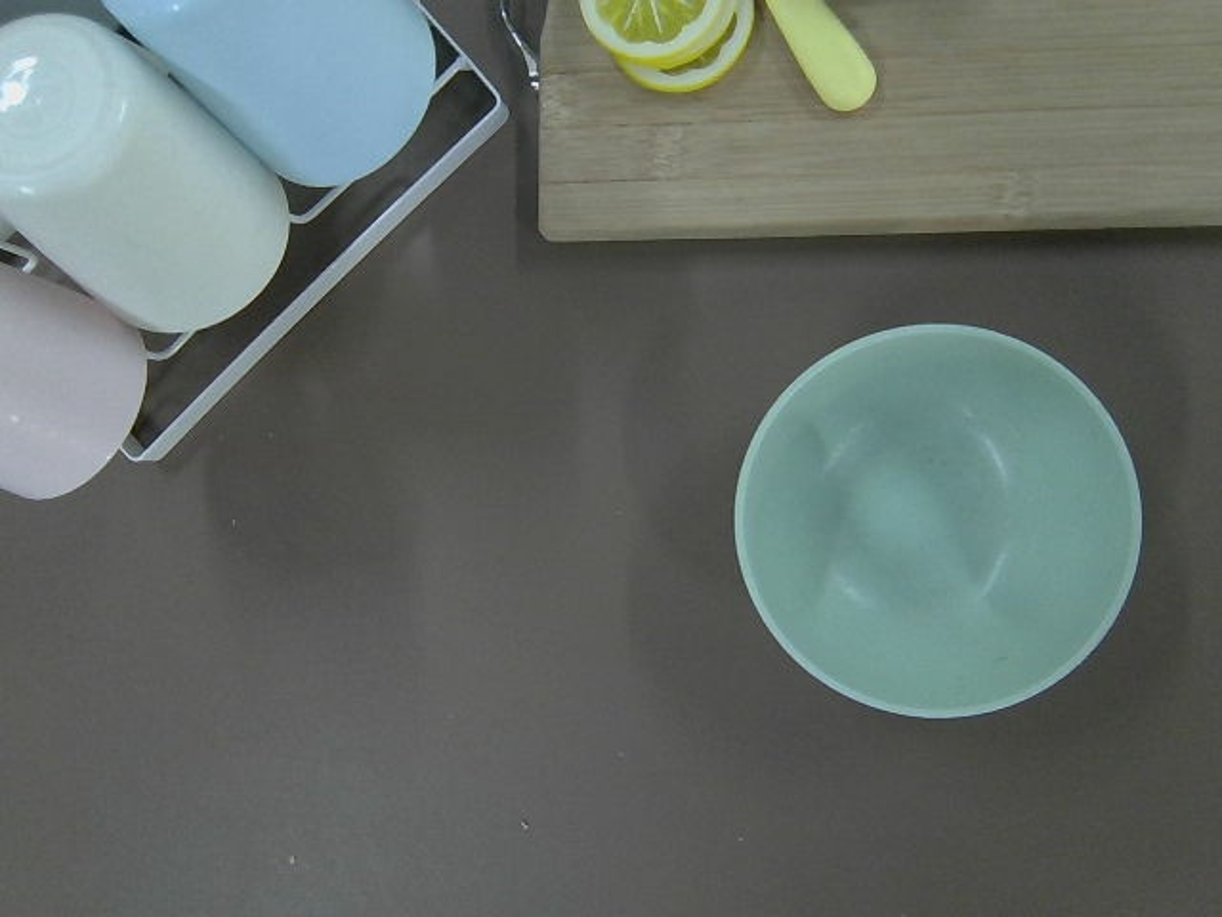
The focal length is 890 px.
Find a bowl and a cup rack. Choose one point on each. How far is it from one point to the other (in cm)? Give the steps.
Bowl: pixel (940, 497), depth ~ 36.0 cm
Cup rack: pixel (340, 220), depth ~ 39.4 cm
Offset across the image ~ 28.1 cm
Depth offset = 39.4 - 36.0 = 3.4 cm
Distance = sqrt(offset across the image**2 + depth offset**2) = sqrt(28.1**2 + 3.4**2) = 28.3 cm
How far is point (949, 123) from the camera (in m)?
0.35
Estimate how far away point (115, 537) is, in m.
0.42
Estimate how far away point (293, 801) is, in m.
0.40
